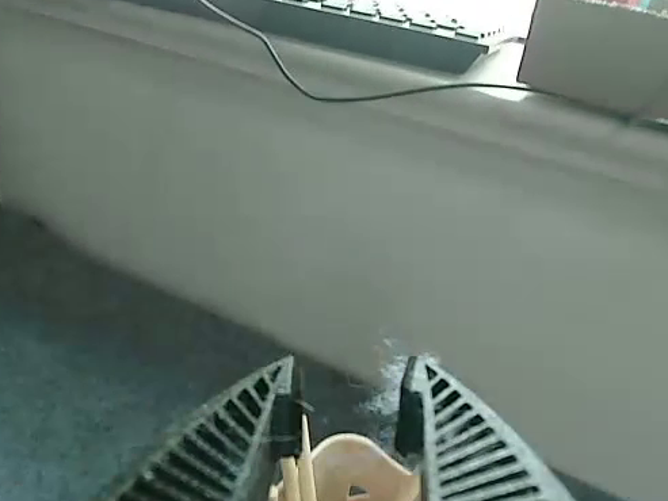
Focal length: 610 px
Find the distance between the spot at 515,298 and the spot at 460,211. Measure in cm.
7.2 cm
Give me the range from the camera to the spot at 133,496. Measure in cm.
8.6 cm
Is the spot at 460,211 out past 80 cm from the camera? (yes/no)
no
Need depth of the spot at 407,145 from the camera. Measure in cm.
41.5 cm
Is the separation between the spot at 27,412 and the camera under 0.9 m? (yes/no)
yes
